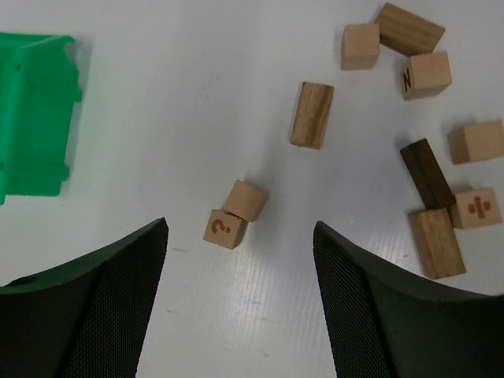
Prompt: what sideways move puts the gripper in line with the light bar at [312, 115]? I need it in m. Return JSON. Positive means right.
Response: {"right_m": 0.061}

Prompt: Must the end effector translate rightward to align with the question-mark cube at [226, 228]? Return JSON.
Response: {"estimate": false}

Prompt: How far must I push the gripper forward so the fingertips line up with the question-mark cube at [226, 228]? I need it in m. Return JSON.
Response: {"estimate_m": 0.072}

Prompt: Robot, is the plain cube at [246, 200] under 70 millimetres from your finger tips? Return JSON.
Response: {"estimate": false}

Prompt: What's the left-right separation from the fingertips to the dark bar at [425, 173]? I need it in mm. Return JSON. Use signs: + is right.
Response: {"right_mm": 152}

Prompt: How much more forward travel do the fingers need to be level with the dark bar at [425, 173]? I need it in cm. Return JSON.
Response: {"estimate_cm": 9.6}

